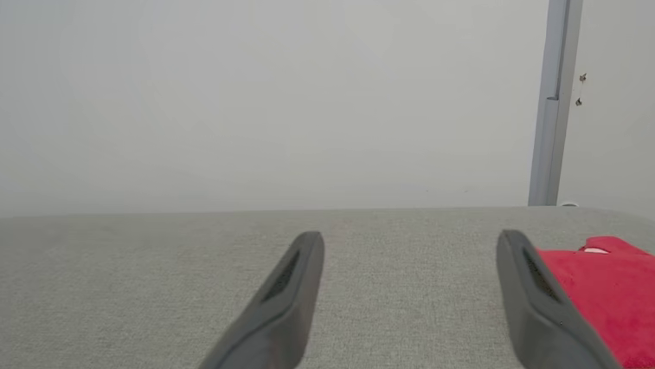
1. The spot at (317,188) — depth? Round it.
28 inches
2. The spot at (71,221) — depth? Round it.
22 inches
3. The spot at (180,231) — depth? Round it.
19 inches
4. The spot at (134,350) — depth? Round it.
12 inches
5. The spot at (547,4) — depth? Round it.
22 inches
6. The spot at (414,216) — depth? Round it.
19 inches
